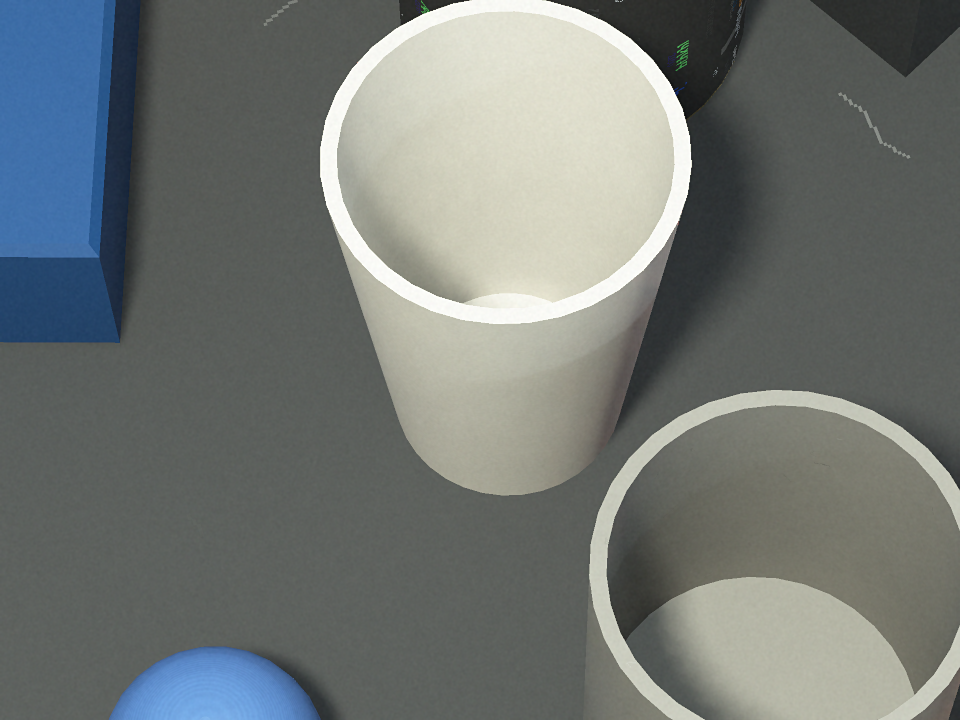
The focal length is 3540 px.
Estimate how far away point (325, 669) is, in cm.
69.9
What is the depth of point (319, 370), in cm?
72.7
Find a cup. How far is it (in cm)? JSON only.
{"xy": [506, 214], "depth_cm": 70.4}
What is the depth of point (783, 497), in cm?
66.5
